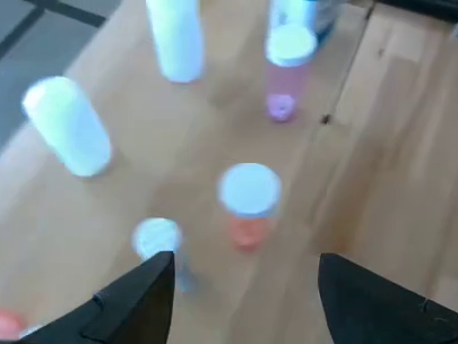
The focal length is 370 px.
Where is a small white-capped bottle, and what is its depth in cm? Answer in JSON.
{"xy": [58, 109], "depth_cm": 19.4}
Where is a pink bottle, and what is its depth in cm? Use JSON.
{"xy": [292, 39], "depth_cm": 20.5}
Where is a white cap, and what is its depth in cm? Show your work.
Pixel: (249, 187)
Edge pixels: (218, 190), (279, 190)
Apparent size = 279 - 218 = 61 px
Real size ~ 2.8 cm
Depth = focal length * real size / apparent size = 370 * 2.8 / 61 = 17.0 cm
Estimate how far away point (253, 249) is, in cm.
21.7
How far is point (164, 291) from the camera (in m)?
0.090
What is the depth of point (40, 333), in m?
0.061
